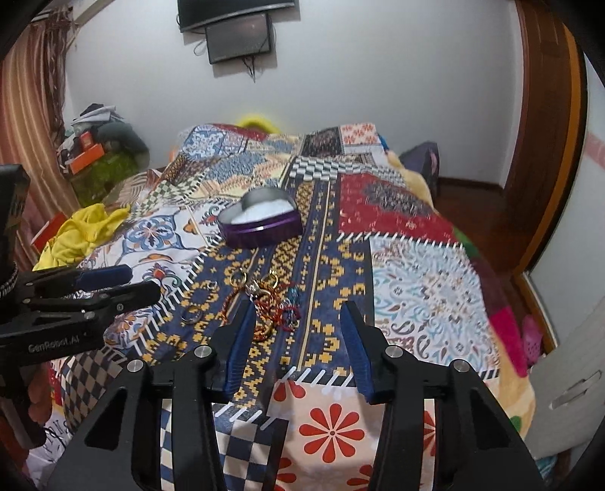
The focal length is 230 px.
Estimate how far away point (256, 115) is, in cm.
132.0
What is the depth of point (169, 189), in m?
0.55
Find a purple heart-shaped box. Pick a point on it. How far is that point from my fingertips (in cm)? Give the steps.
Where the fingertips would meet: at (297, 314), depth ~ 12.9 cm
Purple heart-shaped box: at (276, 229), depth ~ 25.6 cm
Forward = object depth - fingertip depth = 25.6 - 12.9 = 12.7 cm
Right of the fingertips ~ -2.2 cm
Down from the fingertips ~ -5.9 cm
Straight-line distance = sqrt(forward**2 + right**2 + down**2) = sqrt(12.7**2 + (-2.2)**2 + (-5.9)**2) = 14.2 cm
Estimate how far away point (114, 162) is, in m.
1.23
